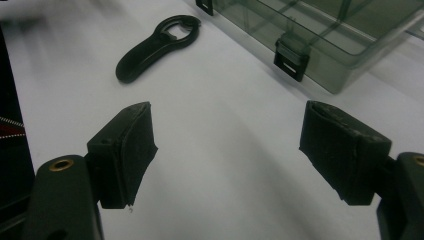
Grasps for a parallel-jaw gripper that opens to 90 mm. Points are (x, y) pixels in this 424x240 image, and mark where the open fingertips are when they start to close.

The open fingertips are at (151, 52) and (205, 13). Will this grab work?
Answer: No

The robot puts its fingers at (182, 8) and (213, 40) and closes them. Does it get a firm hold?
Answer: No

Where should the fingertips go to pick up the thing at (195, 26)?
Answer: [[135, 39], [171, 71]]

